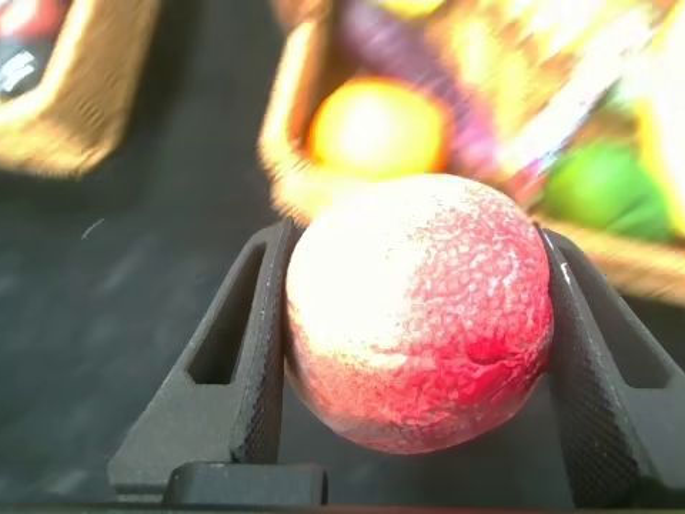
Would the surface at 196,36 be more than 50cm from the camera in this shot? No.
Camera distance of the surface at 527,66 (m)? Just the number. 0.325
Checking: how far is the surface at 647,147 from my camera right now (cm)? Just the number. 29.8
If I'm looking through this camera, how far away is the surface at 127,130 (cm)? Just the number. 30.6
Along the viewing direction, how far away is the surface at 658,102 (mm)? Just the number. 291
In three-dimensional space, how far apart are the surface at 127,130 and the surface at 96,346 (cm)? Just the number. 13.6
